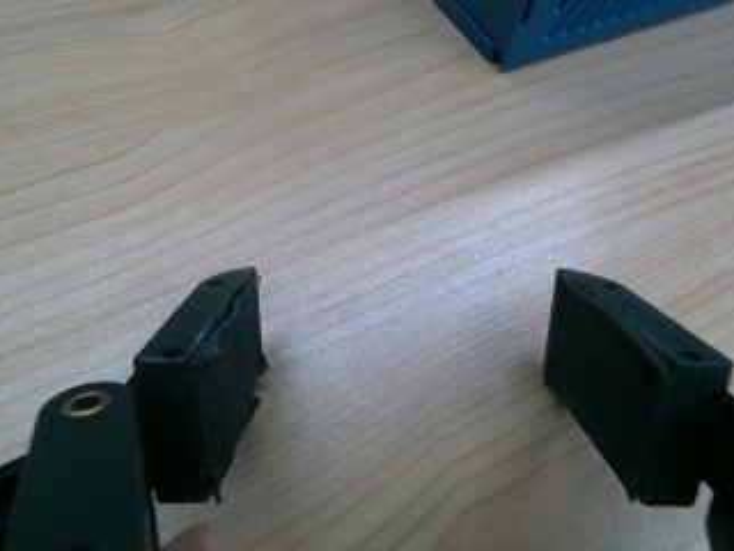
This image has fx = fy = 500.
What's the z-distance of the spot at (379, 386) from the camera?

10.5 centimetres

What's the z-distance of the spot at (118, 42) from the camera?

16.1 centimetres

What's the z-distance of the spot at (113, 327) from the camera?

11.1 centimetres

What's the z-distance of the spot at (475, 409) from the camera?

10.3 centimetres

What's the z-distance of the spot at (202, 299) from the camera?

7.9 centimetres

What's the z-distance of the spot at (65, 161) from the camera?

13.5 centimetres

